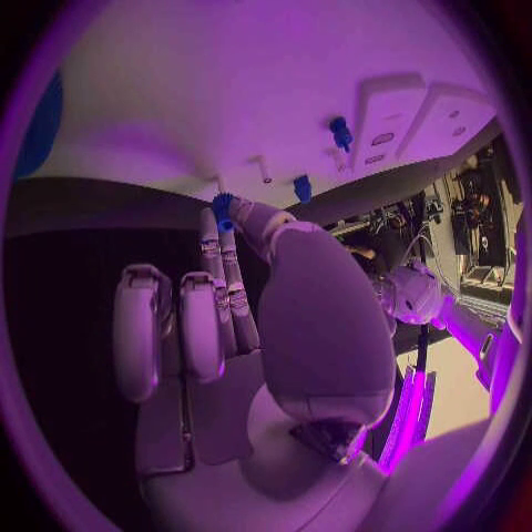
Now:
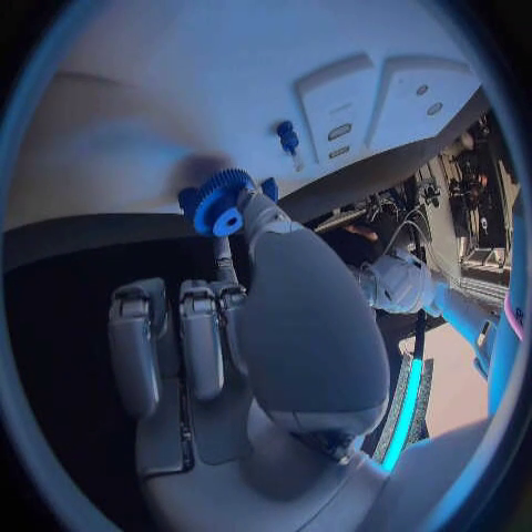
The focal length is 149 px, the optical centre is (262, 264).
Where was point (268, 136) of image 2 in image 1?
[322, 129]
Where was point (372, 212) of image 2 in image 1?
[377, 224]
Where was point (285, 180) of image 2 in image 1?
[321, 179]
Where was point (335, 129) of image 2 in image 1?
[380, 135]
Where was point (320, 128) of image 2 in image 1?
[370, 132]
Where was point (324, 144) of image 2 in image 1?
[365, 149]
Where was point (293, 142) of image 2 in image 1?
[346, 138]
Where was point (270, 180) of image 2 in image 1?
[305, 177]
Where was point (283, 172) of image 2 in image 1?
[319, 171]
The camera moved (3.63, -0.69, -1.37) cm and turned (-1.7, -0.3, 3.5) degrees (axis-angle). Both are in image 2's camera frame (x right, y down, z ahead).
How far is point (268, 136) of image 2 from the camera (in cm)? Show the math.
Same point in image 1: (322, 129)
Lens distortion: too large to triangulate
Depth ≈ 10.2 cm
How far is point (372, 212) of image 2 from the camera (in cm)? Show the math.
Same point in image 1: (377, 224)
Lens distortion: too large to triangulate
Depth ≈ 117.0 cm
